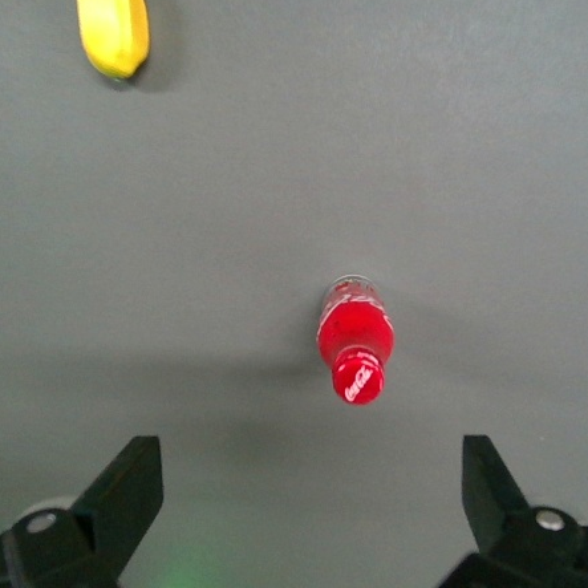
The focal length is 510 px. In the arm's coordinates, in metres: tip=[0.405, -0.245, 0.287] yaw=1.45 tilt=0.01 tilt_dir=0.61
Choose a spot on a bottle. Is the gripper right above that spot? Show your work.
Bottle: at (353, 332)
Going straight down, the gripper lands at: (322, 307)
Offset right in the picture ≈ 0.020 m
Offset up in the picture ≈ -0.004 m
Picture right, in the arm's axes = (cos(yaw), sin(yaw)) = (cos(1.45), sin(1.45)) = (0.121, 0.993)
Picture up, in the arm's axes = (-sin(yaw), cos(yaw)) = (-0.993, 0.121)
Move = offset right × picture right + offset up × picture up = 0.020 × (0.121, 0.993) + (-0.004) × (-0.993, 0.121) = (0.006, 0.019) m
Goal = tip + move = (0.405, -0.245) + (0.006, 0.019) = (0.411, -0.226) m
Length of the move = √(0.006² + 0.019²) = 0.01992 m
Lined up (within 0.02 m)? 0.01992 < 0.02, so yes
